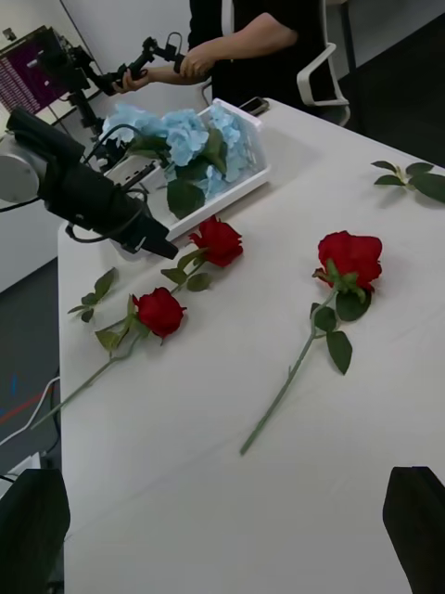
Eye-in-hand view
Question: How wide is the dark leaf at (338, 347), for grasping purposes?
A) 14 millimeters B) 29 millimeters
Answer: B)

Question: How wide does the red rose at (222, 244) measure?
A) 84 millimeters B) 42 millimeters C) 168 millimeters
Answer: A)

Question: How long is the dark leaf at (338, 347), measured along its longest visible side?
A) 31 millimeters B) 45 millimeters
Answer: B)

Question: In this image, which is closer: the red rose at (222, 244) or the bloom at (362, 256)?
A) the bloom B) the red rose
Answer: A)

